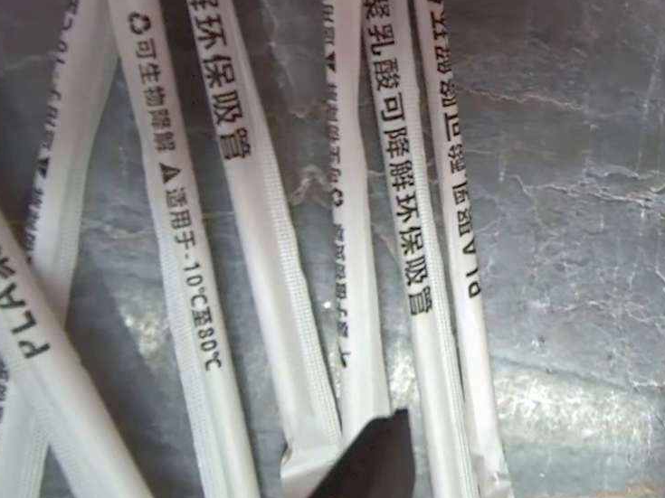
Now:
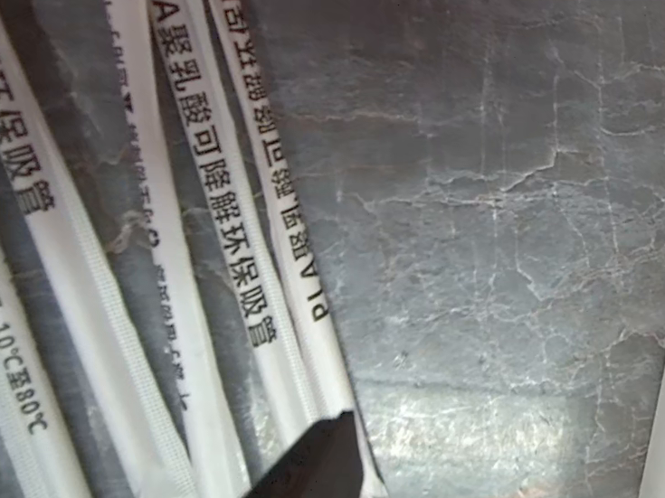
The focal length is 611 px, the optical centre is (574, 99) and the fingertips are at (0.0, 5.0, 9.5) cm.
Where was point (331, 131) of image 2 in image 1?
[503, 110]
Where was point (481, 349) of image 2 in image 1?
[612, 344]
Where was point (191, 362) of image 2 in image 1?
[355, 322]
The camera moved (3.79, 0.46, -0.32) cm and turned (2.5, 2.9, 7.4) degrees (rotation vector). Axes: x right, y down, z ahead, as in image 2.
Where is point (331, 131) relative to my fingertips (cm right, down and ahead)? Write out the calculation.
Same point in image 1: (503, 110)
Lens distortion: small
Corrected for the turn = (503, 110) rotated by (-2.5, -2.9, -7.4) degrees = (475, 148)
Parallax in x = 475 - 331 = 144 px
Pixels from centre = 475 - 574 = -99 px
Depth = (focal length * move right - pixels from centre * move ahead) / parallax = (611 * 3.79 - (-99) * (-0.32)) / 144 = (2315.69 - 31.68) / 144 = 2284.01 / 144 = 15.9 cm
Right of the camera = (x - centre x) * depth / focal length = (331 - 574) * 15.9 / 611 = -6.3 cm
Down from the camera = (y - centre y) * depth / focal length = (131 - 99) * 15.9 / 611 = 0.8 cm
From the fingertips = (right, down, depth) - fingertips = (-6.3, 0.8, 15.9) - (0.0, 5.0, 9.5) = (-6.3, -4.2, 6.4) cm
Would closing now pinch that exact spot? no
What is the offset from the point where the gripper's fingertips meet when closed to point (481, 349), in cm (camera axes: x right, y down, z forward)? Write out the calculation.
Same point in image 1: (612, 344)
Lens distortion: small
Corrected for the turn = (612, 344) rotated by (-2.5, -2.9, -7.4) degrees = (615, 370)
Parallax in x = 615 - 481 = 134 px
Pixels from centre = 615 - 574 = 41 px
Depth = (focal length * move right - pixels from centre * move ahead) / parallax = (611 * 3.79 - 41 * (-0.32)) / 134 = (2315.69 - (-13.12)) / 134 = 2328.81 / 134 = 17.4 cm
Right of the camera ≈ -2.6 cm
Down from the camera ≈ 6.7 cm
From the fingertips = (right, down, depth) - fingertips = (-2.6, 6.7, 17.4) - (0.0, 5.0, 9.5) = (-2.6, 1.7, 7.9) cm
Would closing now pinch that exact spot? no
